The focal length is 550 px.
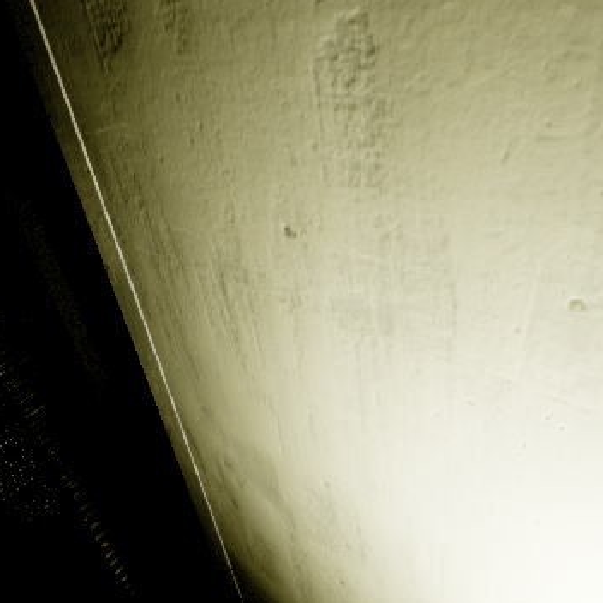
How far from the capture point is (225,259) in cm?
252

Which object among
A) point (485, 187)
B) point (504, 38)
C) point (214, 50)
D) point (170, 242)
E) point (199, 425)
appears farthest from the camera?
point (199, 425)

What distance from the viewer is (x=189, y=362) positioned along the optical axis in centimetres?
334

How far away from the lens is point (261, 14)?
5.64 ft

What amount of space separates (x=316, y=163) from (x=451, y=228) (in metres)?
0.51

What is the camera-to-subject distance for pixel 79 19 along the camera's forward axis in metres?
2.35

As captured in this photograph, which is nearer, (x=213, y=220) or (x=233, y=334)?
(x=213, y=220)

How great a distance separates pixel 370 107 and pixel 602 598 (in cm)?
188

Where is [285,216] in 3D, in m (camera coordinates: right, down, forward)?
(-0.07, -0.32, 2.10)

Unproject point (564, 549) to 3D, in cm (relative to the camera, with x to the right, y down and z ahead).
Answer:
(93, 89, 199)

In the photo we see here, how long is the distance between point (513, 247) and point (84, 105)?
2143mm

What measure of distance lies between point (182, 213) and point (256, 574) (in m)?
3.42

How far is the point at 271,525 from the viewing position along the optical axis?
377 cm

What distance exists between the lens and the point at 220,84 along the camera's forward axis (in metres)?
1.99

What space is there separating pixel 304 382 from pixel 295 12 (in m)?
1.55

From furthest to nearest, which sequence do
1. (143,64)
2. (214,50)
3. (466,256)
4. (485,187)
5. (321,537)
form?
(321,537) → (143,64) → (214,50) → (466,256) → (485,187)

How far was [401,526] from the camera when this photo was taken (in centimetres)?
265

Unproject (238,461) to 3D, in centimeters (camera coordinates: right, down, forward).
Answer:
(-43, 107, 360)

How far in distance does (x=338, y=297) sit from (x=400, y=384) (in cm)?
41

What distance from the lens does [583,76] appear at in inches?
49.3

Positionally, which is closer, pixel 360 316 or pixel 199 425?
pixel 360 316

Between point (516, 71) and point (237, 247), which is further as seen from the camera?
point (237, 247)

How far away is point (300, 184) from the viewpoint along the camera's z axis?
77.3 inches
